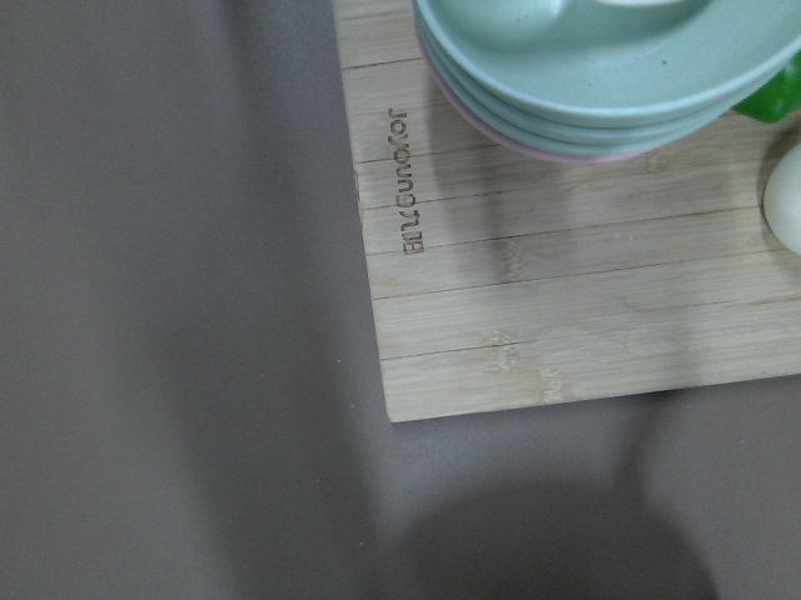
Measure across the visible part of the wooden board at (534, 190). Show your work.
True size ≈ 20.3 cm
Edges: (360, 211), (775, 163)
Apparent size = √((775 − 360)² + (211 − 163)²) = 418 px
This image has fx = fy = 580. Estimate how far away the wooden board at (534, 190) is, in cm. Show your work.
Depth = focal length × true size / apparent size = 580 × 20.3 / 418 = 28.2 cm
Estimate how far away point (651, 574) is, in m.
0.317
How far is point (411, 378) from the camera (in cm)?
29.3
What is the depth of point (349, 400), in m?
0.311
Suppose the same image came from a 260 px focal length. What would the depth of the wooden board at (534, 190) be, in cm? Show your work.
Depth = focal length × true size / apparent size = 260 × 20.3 / 418 = 12.6 cm
